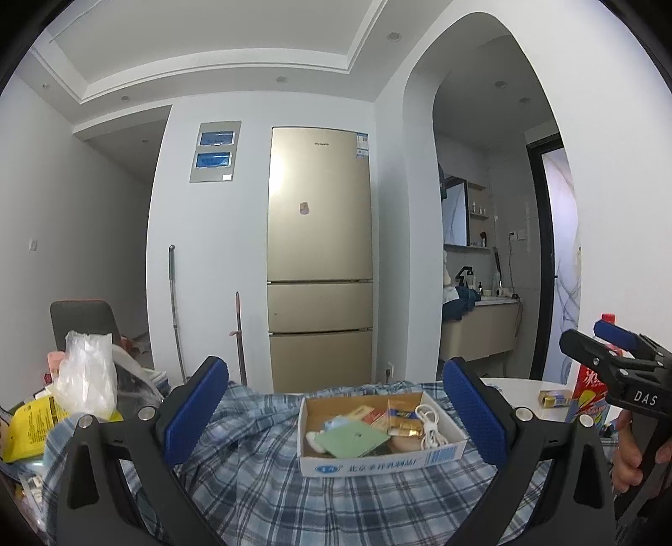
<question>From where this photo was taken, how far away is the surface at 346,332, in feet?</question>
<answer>About 4.2 ft</answer>
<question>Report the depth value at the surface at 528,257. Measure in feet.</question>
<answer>About 5.7 ft</answer>
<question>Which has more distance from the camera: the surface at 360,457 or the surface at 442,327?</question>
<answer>The surface at 442,327</answer>
